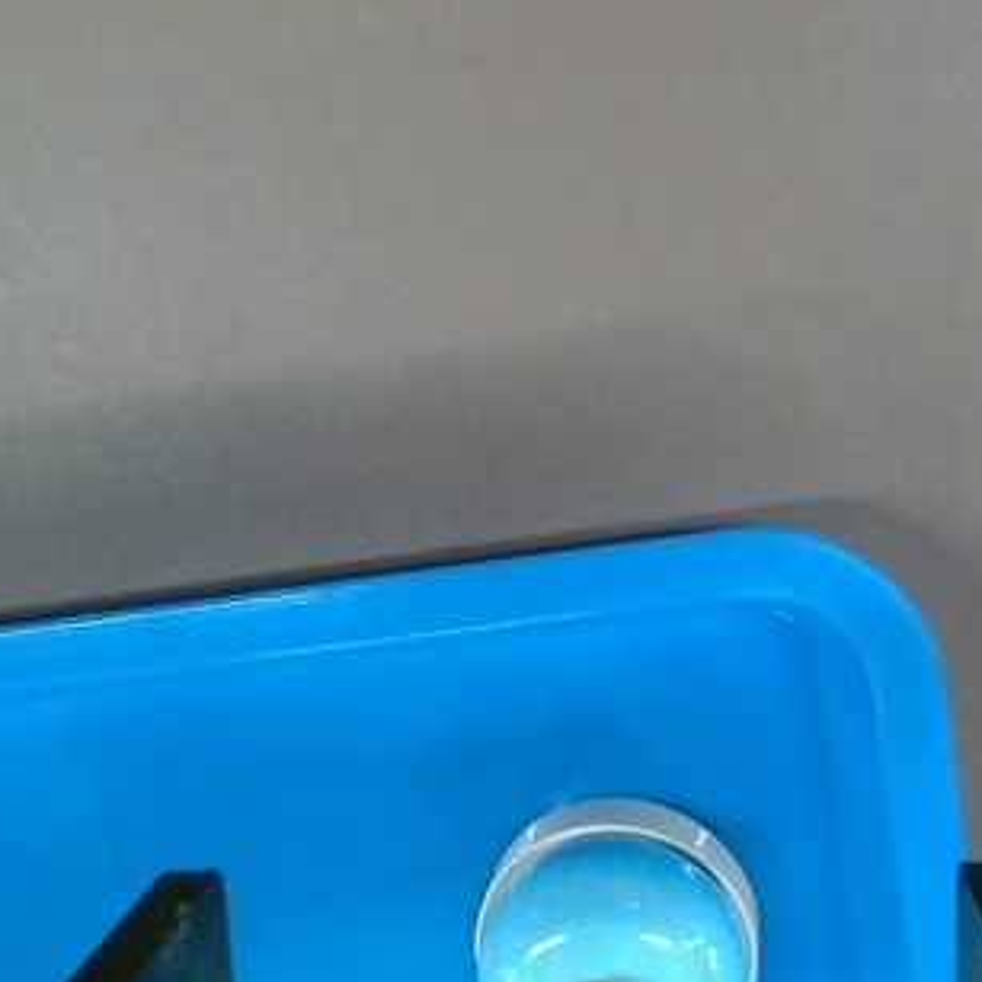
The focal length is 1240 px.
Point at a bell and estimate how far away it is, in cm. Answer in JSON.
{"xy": [618, 954], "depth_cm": 25.1}
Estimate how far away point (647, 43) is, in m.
0.260
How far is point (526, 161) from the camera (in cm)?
26.6
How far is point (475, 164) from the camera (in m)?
0.267
